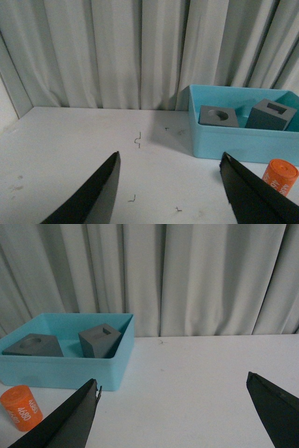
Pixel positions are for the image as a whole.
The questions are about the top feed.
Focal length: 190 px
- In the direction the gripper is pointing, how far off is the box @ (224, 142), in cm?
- 26.0 centimeters ahead.
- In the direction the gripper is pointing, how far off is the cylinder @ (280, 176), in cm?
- 14.7 centimeters ahead.
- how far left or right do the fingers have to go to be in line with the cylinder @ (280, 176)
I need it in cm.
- 22.0 centimeters right, approximately.
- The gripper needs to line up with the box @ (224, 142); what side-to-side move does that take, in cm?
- 16.4 centimeters right to line up with the box @ (224, 142).
